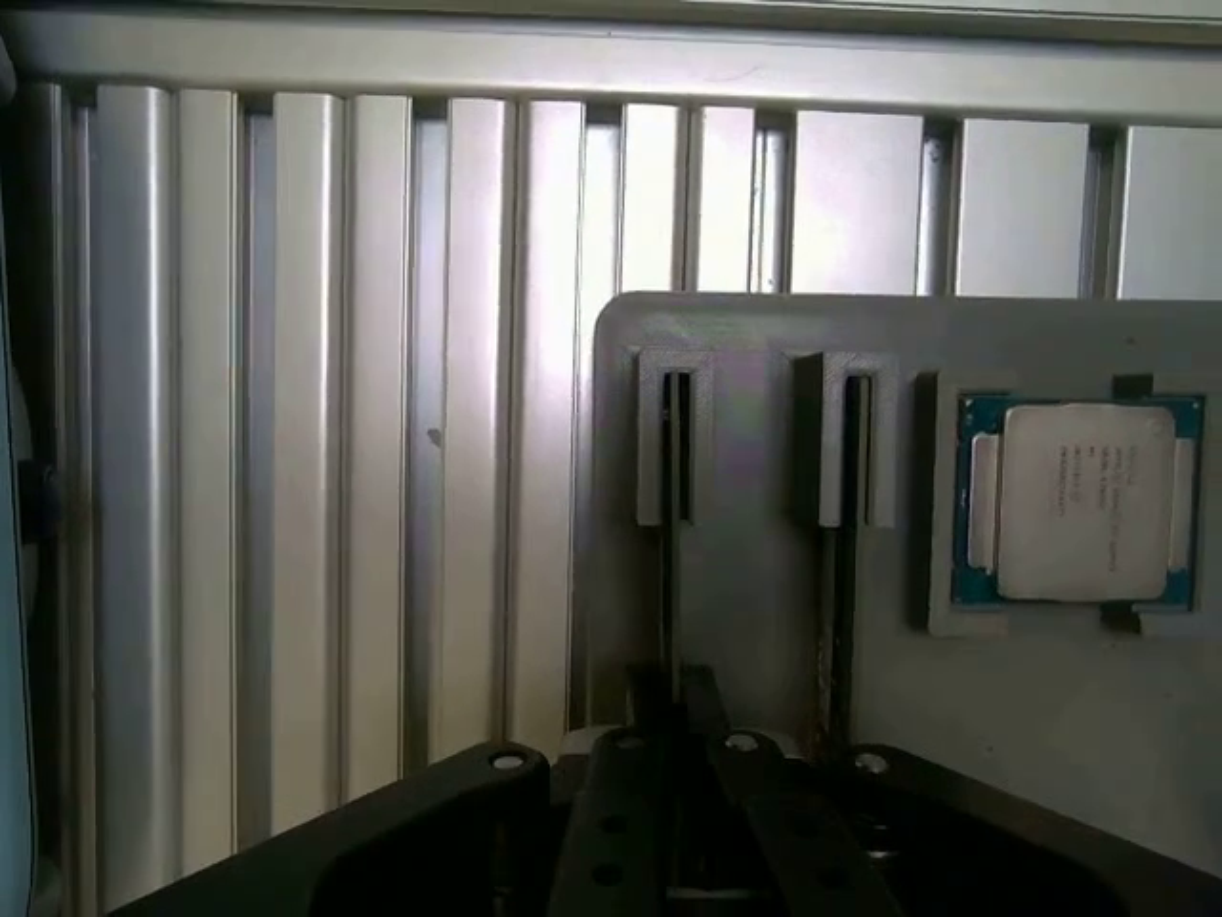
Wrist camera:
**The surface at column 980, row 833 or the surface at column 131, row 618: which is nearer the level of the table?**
surface at column 131, row 618

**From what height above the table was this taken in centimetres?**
17.9

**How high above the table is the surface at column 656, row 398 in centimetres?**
2.8

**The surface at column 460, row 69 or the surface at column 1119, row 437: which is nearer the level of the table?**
surface at column 460, row 69

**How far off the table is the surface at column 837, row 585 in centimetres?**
1.7

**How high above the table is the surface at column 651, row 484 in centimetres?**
2.9

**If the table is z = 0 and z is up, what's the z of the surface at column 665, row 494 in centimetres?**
3.0

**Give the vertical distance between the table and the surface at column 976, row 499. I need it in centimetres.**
2.2

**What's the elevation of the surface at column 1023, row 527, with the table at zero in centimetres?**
2.3

